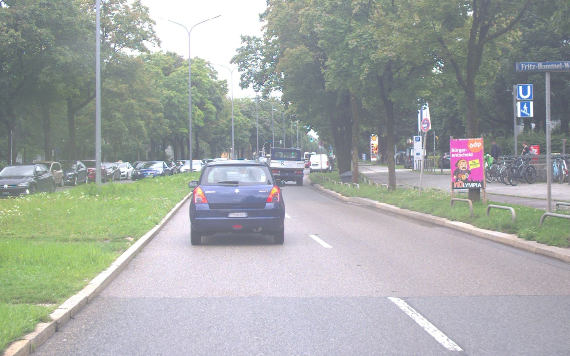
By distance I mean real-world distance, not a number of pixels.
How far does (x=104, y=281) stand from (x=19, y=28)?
50.4m

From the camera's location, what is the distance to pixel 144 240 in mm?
18246

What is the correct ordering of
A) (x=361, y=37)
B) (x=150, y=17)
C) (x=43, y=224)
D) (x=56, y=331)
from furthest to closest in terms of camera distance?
(x=150, y=17) → (x=361, y=37) → (x=43, y=224) → (x=56, y=331)

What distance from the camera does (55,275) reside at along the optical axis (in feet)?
39.7

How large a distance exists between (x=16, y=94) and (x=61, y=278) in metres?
50.0

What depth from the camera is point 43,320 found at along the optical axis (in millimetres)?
8600

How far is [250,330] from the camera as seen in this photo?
359 inches

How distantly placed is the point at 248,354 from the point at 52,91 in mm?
57902

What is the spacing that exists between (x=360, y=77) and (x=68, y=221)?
16816mm

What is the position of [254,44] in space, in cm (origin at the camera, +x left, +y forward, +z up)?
(172, 6148, 782)

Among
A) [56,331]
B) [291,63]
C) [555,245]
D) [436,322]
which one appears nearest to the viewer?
[56,331]

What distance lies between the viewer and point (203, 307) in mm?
10457

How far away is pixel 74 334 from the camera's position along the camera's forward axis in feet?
28.8

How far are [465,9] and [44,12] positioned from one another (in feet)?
129

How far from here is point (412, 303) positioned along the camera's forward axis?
11123mm

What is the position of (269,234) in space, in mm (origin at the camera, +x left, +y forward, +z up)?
(230, 17174, -1004)

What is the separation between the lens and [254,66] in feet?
201

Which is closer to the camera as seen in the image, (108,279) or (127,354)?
(127,354)

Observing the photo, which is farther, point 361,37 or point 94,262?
point 361,37

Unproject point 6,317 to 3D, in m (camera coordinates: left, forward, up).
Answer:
(2.23, 8.20, -1.14)

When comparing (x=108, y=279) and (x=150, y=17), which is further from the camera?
(x=150, y=17)

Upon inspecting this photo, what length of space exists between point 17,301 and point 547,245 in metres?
9.56

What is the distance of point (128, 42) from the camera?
78.0 meters
